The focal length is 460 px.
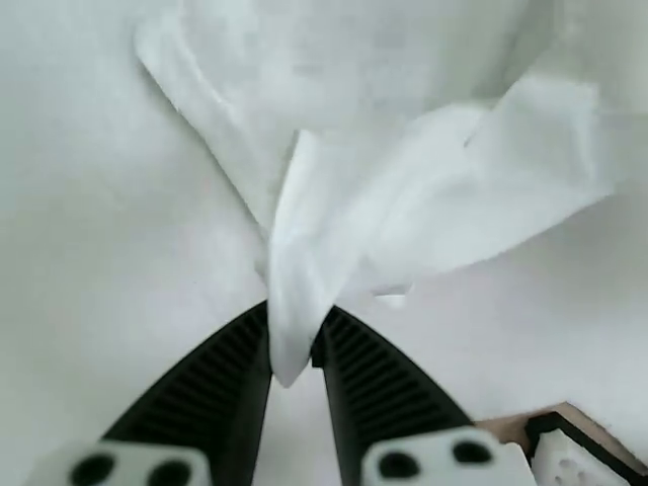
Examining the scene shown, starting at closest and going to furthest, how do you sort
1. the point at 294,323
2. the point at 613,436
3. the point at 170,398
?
the point at 170,398 → the point at 294,323 → the point at 613,436

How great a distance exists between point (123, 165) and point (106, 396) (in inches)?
4.94

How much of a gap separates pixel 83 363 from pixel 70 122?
0.125 metres

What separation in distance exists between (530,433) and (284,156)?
0.592ft

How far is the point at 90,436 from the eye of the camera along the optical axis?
25.6 cm

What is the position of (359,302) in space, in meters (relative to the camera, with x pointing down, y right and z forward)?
(0.029, 0.017, 0.218)

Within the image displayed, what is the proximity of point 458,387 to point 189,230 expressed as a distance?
150mm

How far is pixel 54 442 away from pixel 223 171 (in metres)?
0.188

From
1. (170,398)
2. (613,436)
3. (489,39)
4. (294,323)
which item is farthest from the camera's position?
(613,436)

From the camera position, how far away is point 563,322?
0.688 feet

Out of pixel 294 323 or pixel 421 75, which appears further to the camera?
pixel 421 75

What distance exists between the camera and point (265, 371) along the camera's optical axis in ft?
0.375

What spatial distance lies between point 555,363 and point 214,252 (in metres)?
0.169

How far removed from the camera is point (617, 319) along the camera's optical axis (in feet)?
0.677

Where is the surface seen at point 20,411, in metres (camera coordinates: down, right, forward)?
(0.095, -0.170, 0.257)

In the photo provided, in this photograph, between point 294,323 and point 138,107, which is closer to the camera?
point 294,323

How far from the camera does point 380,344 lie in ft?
0.360

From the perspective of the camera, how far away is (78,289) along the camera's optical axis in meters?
0.234

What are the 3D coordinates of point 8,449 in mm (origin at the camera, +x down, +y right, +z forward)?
(121, -184, 265)

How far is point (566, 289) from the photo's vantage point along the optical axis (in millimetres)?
206

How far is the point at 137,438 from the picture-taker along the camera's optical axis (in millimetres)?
80

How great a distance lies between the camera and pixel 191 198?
215 millimetres
